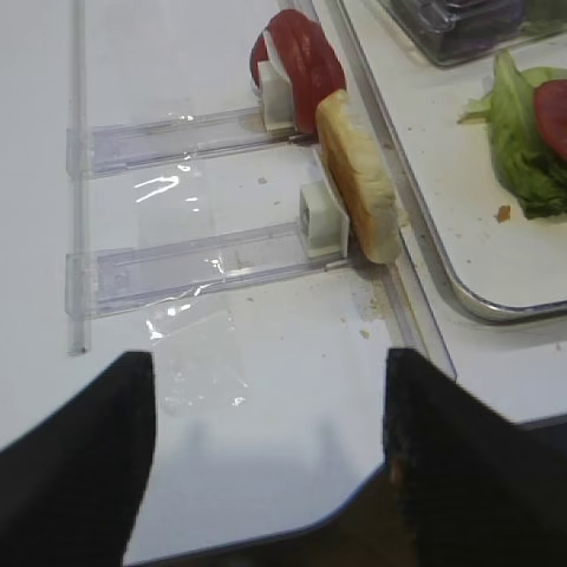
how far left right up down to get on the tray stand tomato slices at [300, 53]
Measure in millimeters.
22 mm to the right, 57 mm up

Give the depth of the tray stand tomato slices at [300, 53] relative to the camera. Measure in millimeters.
336 mm

